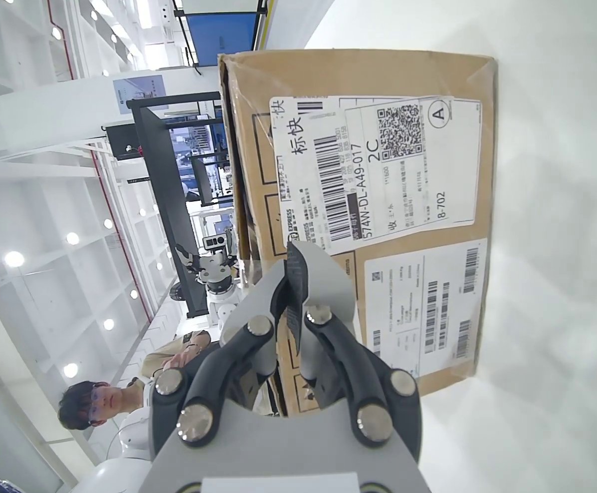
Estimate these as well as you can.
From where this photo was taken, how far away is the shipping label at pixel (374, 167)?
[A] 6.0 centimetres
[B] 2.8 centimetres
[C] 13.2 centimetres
C
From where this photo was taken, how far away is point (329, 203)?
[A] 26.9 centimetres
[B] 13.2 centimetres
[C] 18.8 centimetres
B
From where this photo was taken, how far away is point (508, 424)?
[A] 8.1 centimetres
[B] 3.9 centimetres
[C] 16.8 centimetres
C
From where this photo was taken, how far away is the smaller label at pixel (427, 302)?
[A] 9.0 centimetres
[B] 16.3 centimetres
B
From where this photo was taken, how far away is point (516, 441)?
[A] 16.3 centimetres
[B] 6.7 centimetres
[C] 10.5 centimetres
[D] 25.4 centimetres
A
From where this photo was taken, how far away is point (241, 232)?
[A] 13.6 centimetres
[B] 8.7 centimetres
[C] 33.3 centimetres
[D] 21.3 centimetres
A
